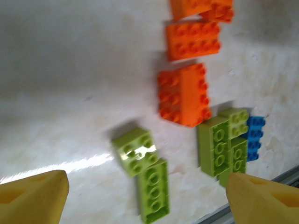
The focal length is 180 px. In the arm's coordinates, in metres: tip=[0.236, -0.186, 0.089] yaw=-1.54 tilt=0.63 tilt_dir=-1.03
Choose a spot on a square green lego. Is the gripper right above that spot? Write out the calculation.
Square green lego: at (135, 151)
Spot straight below the gripper: (100, 141)
Gap right in the image ~ 0.022 m
Gap up in the image ~ -0.006 m
Image right, in the arm's axes = (cos(yaw), sin(yaw)) = (cos(-1.54), sin(-1.54)) = (0.031, -1.000)
Image up, in the arm's axes = (-sin(yaw), cos(yaw)) = (1.000, 0.031)
Move = gap right * image right + gap up * image up = 0.022 * (0.031, -1.000) + (-0.006) * (1.000, 0.031) = (-0.005, -0.022) m
New position = tip + move = (0.236, -0.186) + (-0.005, -0.022) = (0.231, -0.208) m
Distance to move = sqrt((-0.005)**2 + (-0.022)**2) = 0.023 m
Lined up (within 0.02 m)? 0.023 >= 0.02, so no
